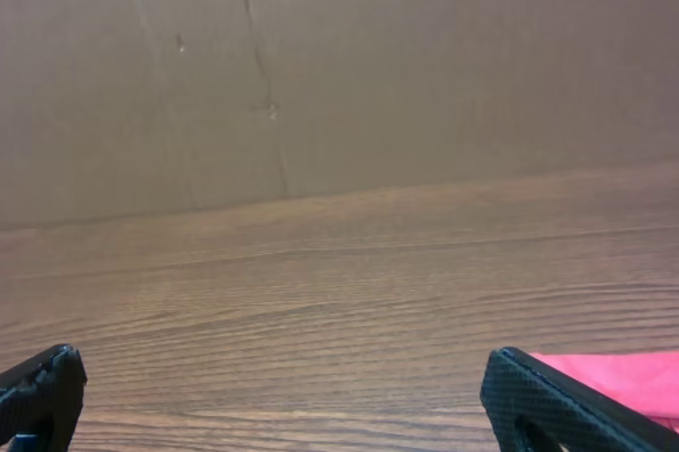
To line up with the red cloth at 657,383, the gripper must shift right.
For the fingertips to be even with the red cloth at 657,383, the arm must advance 5 in.
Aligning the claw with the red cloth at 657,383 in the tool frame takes 9 in to the right and 5 in down.
